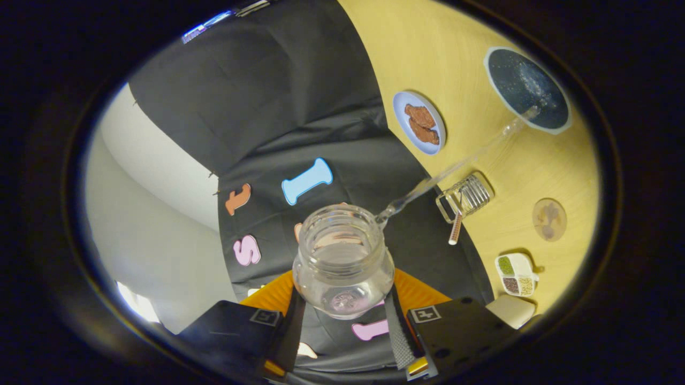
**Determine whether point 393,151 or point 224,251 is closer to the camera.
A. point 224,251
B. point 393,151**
B

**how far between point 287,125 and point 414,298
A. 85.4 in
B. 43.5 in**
B

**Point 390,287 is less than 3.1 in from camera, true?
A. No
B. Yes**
A

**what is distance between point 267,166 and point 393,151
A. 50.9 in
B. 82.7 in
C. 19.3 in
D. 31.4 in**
D

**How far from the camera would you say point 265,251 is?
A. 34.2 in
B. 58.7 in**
A

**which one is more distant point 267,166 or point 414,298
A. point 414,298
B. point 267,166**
B

